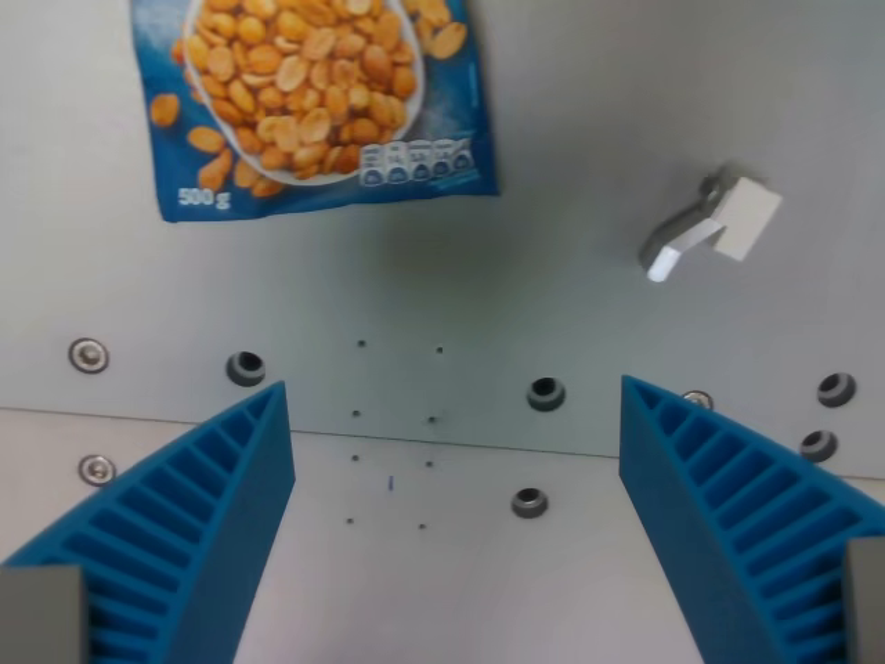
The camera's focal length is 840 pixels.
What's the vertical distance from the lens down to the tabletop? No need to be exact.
around 35 cm
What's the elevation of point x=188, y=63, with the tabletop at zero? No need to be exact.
around 2 cm
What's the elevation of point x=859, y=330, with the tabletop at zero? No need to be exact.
around 0 cm
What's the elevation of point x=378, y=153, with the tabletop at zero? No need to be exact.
around 3 cm
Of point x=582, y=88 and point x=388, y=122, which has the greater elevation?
point x=388, y=122
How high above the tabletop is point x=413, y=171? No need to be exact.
around 3 cm
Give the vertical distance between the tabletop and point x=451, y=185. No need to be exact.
around 2 cm
